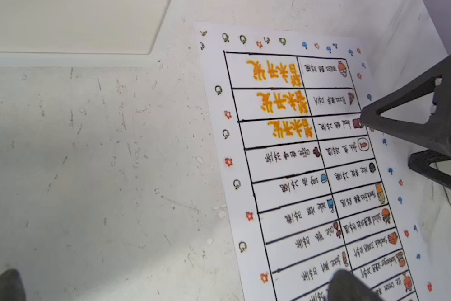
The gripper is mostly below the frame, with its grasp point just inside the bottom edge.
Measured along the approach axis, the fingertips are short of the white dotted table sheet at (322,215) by 11.7 cm.
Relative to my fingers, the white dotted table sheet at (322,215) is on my right.
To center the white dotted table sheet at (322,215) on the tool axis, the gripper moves 11.1 cm right and 8.6 cm down.
